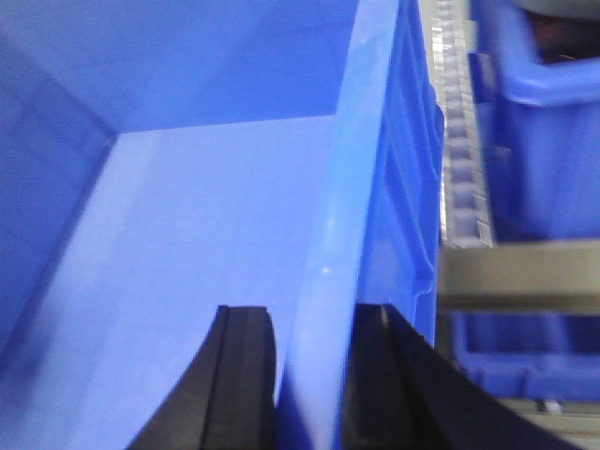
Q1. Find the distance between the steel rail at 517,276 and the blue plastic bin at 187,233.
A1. That's roughly 26.2 cm.

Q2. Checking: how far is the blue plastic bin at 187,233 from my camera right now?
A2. Around 34.7 cm.

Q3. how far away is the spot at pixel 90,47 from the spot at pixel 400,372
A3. The distance is about 35.7 cm.

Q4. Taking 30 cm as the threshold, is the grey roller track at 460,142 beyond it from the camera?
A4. Yes

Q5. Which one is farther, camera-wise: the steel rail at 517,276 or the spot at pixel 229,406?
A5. It would be the steel rail at 517,276.

